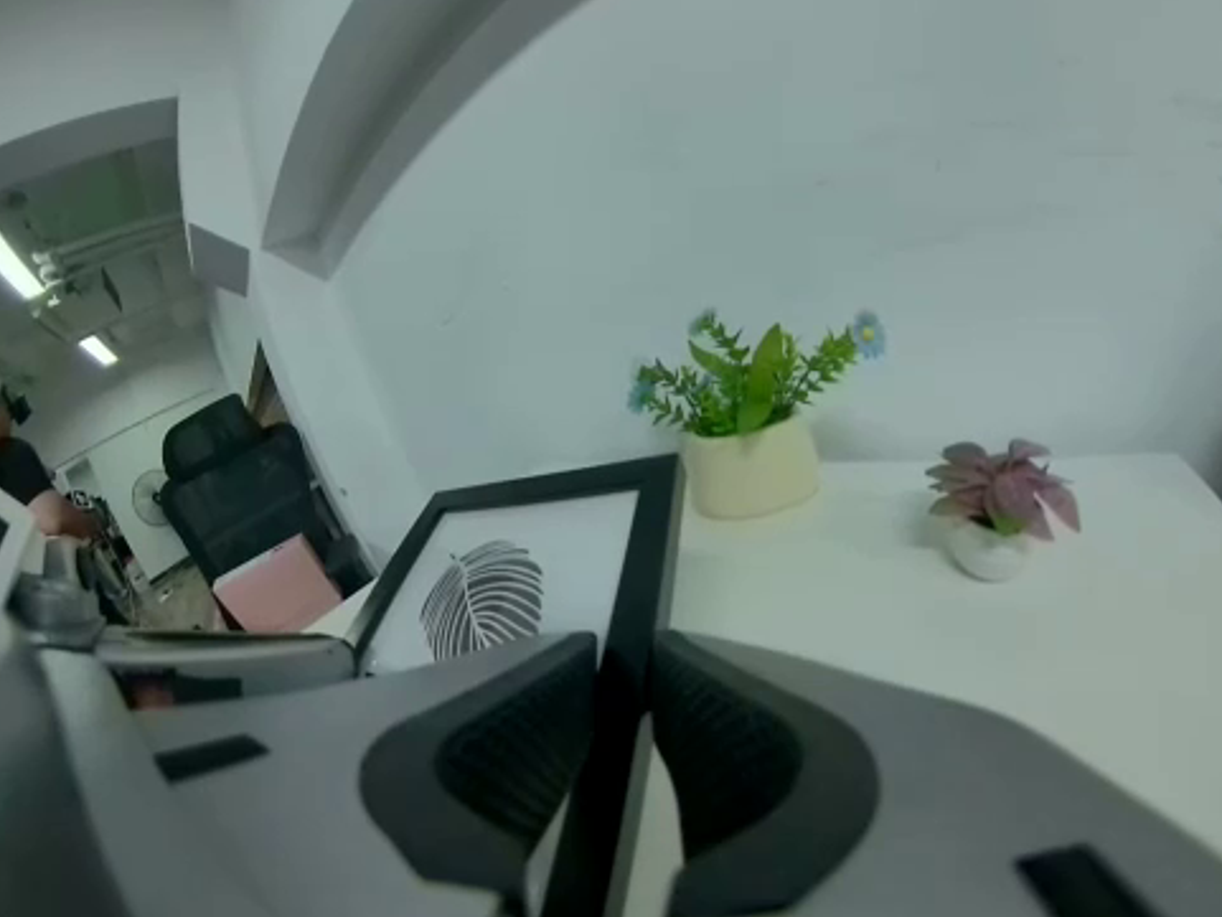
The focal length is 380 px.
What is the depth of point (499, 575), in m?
0.149
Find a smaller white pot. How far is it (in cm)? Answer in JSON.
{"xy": [969, 544], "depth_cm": 17.7}
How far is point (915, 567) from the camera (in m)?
0.212
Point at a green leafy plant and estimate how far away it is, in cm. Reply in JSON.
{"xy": [738, 387], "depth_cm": 32.1}
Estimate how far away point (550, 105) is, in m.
0.371
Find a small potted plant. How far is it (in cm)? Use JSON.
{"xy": [748, 445], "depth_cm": 30.7}
